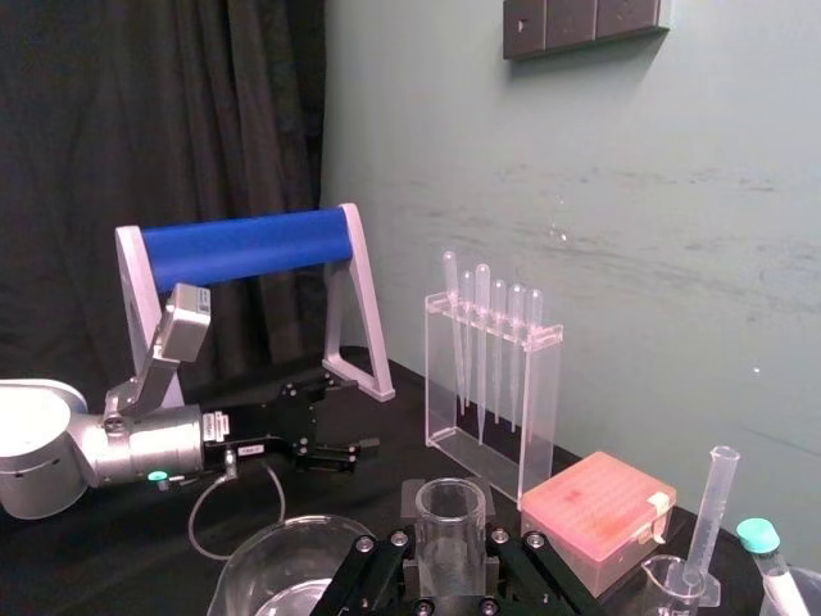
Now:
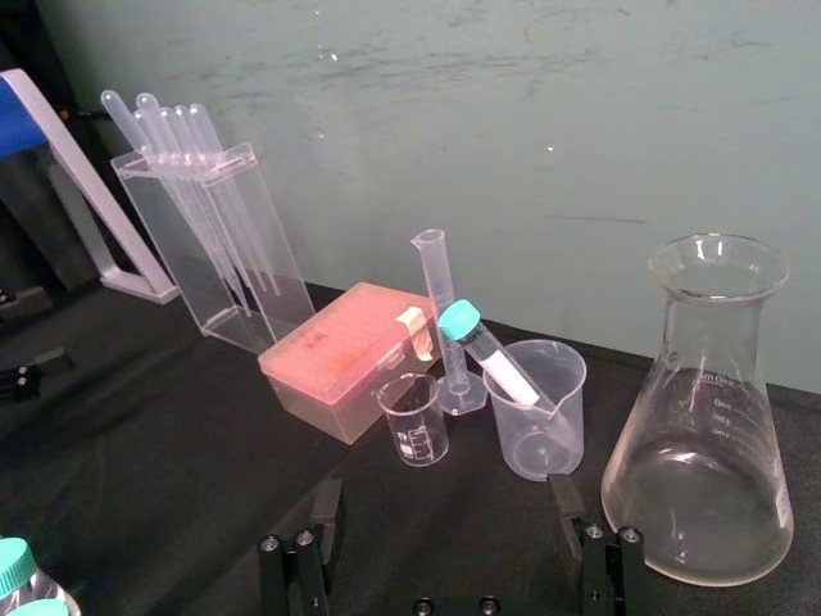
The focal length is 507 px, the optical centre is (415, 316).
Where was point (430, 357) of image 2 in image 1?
[660, 540]
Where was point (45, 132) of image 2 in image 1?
[354, 252]
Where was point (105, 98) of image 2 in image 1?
[447, 257]
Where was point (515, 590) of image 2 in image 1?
out of view
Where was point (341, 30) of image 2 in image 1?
[579, 220]
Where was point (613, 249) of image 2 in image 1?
[801, 476]
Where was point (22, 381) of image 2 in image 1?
[352, 459]
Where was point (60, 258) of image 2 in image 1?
[280, 328]
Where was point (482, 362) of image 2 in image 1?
[767, 578]
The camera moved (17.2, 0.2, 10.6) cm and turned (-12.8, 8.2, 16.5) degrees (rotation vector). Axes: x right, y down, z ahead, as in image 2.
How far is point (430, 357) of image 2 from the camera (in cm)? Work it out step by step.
Match in image 1: (660, 540)
Lens distortion: small
With the camera's turn undone = (660, 540) rotated by (12.8, -8.2, -16.5) degrees = (598, 349)
Parallax in x = 598 − 430 = 168 px
Pixels from centre = 598 − 415 = 183 px
Depth = (focal length × move right − pixels from centre × move ahead) / parallax = (507 × 17.2 − 183 × 10.6) / 168 = (8720.4 − 1939.8) / 168 = 6780.6 / 168 = 40.4 cm
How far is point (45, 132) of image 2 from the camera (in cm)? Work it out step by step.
Match in image 1: (354, 252)
Lens distortion: small
With the camera's turn undone = (354, 252) rotated by (12.8, -8.2, -16.5) degrees = (240, 162)
Parallax in x = 240 − 45 = 195 px
Pixels from centre = 240 − 415 = -175 px
Depth = (focal length × move right − pixels from centre × move ahead) / parallax = (507 × 17.2 − (-175) × 10.6) / 195 = (8720.4 − (-1855)) / 195 = 10575.4 / 195 = 54.2 cm
